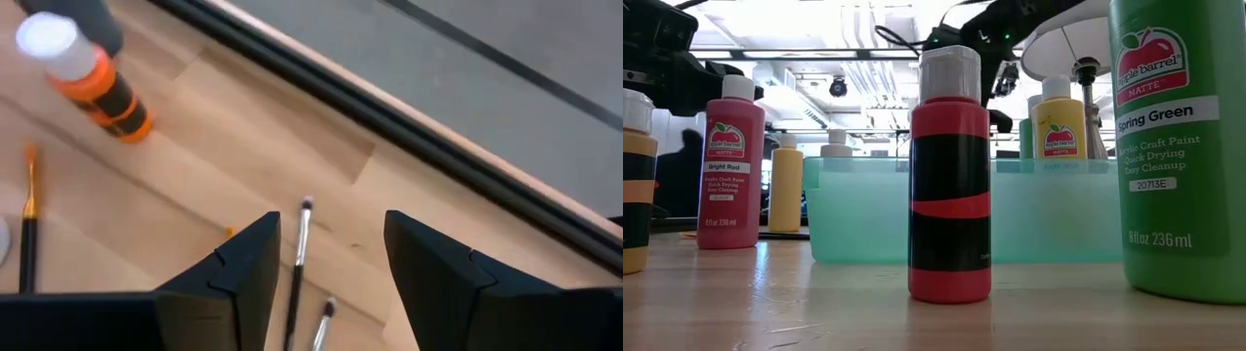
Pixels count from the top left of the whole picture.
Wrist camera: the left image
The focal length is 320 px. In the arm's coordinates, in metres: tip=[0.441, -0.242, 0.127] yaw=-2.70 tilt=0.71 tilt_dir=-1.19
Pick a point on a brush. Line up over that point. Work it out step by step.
Brush: at (300, 258)
Where the gripper would land: (314, 260)
Gap right in the picture ≈ -0.010 m
Gap up in the picture ≈ 0.000 m
Picture right, in the arm's axes = (cos(yaw), sin(yaw)) = (cos(-2.70), sin(-2.70)) = (-0.904, -0.427)
Picture up, in the arm's axes = (-sin(yaw), cos(yaw)) = (0.427, -0.904)
Move = gap right × picture right + gap up × picture up = -0.010 × (-0.904, -0.427) + 0.000 × (0.427, -0.904) = (0.009, 0.004) m
New position = tip + move = (0.441, -0.242) + (0.009, 0.004) = (0.450, -0.238) m
Distance to move = √(0.009² + 0.004²) = 0.010 m
Lined up before the move (within 0.02 m)? 0.010 < 0.02, so yes
